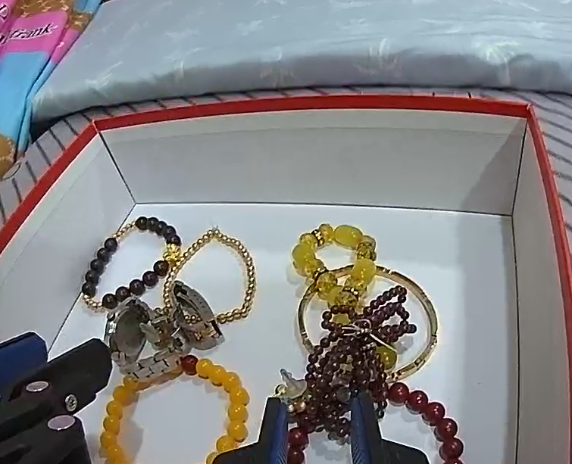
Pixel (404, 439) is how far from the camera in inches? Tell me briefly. Roughly 6.0 in from the viewpoint.
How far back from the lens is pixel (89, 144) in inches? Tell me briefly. 9.7 in, roughly.
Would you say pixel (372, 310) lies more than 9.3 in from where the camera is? Nope.
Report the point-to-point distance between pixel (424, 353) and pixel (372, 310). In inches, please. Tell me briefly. Close to 1.1 in.
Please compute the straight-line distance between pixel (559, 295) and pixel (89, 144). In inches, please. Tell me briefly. 9.4 in or so.
